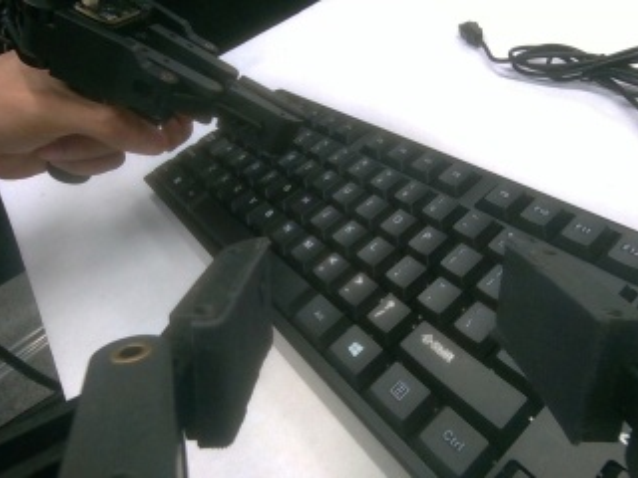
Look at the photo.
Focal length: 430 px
What is the distance between the point at (537, 112) and the point at (419, 275), measured point to point? Give it in millimetres. Roughly is fine. Digits only.

162

Please tell me whether the point at (537, 112) or the point at (312, 441) is farther from the camera.

point at (537, 112)

What's the depth of the point at (110, 80) in this frame? Give it in millimetres. Roughly is fine. Digits only.

199

Is the point at (419, 275) more in the foreground than the point at (635, 86)? Reply YES or NO.

YES

Can you tell me whether the point at (316, 216) or the point at (525, 269) is closer to the camera?

point at (525, 269)

How far does the point at (110, 80) sit from the point at (316, 216)? Give it in millimetres. Roughly is fine. Digits only.

112

